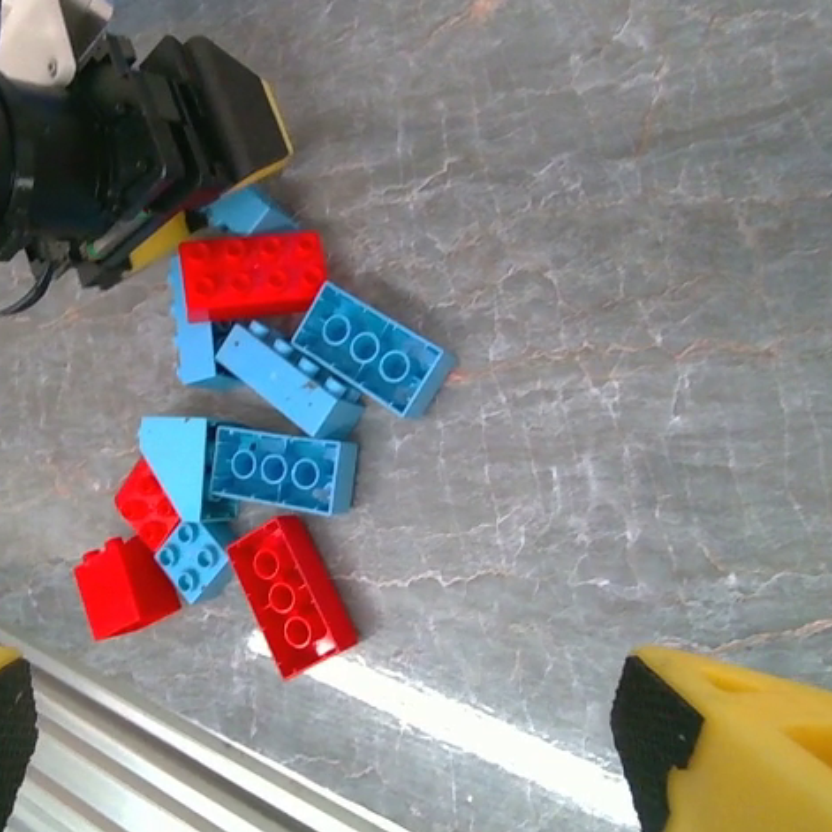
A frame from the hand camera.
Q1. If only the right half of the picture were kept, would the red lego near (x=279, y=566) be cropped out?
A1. yes

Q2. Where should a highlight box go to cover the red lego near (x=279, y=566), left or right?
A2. left

